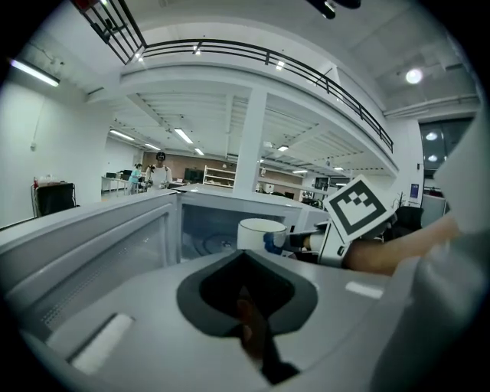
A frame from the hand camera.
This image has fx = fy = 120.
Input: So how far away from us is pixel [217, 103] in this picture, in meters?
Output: 1.88 m
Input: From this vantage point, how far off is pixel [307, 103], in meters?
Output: 1.28 m
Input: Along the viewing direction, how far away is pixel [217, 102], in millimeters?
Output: 1860 mm
